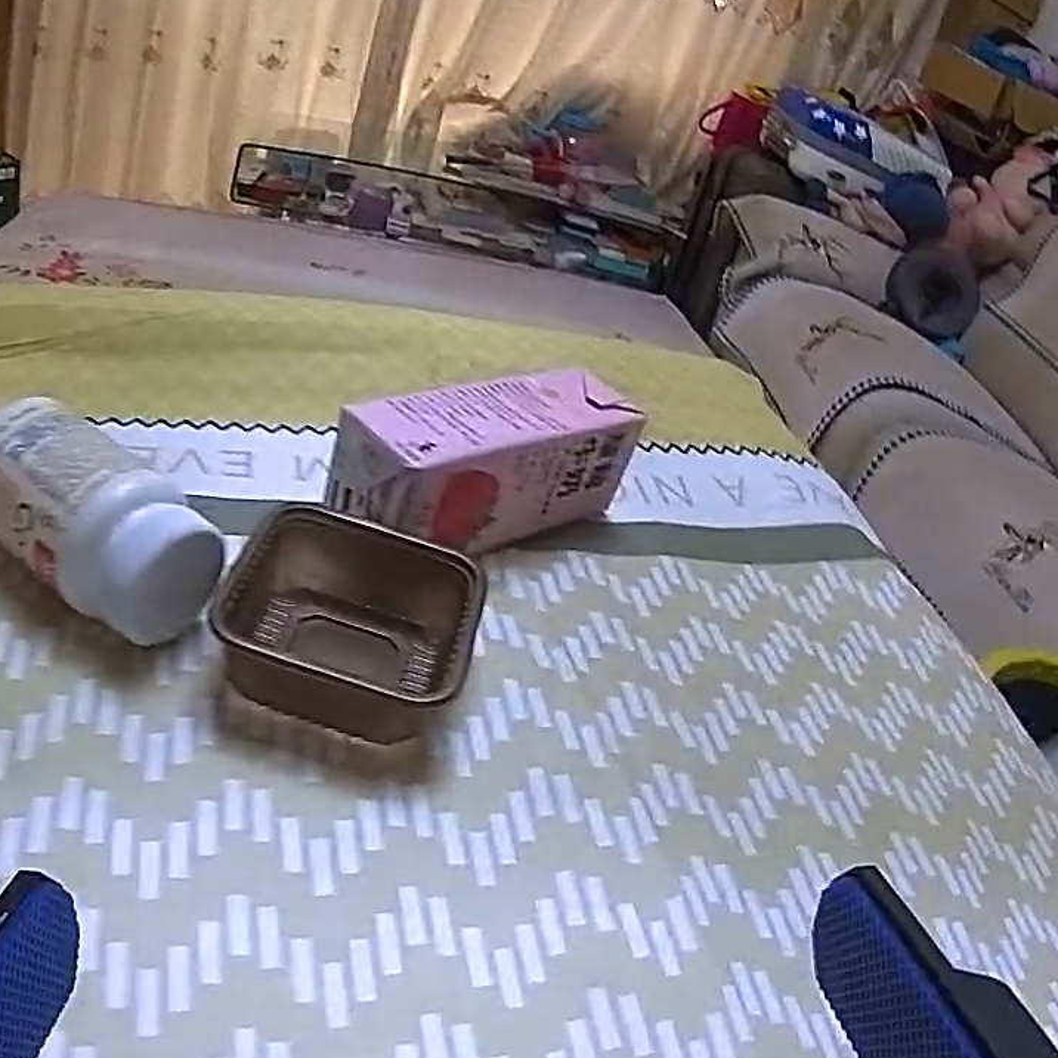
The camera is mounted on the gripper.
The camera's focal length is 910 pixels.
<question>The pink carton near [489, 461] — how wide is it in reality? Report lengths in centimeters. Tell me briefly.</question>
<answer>Close to 6.2 cm.</answer>
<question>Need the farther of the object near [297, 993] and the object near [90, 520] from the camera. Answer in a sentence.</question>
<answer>The object near [90, 520] sits farther back.</answer>
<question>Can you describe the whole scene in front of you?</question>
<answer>A white plastic bottle, a pink carton and a brown square container sit close together on a patterned cloth with white zigzag designs. Behind them are a yellow cloth area, a low glass-like case full of clutter and pale curtains. To the right is a beige sofa with soft toys and other items piled at its far end, and two blue gripper fingers show at the bottom corners.</answer>
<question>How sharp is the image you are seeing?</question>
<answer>Somewhat soft and blurry</answer>
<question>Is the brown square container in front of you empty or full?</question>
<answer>Empty</answer>
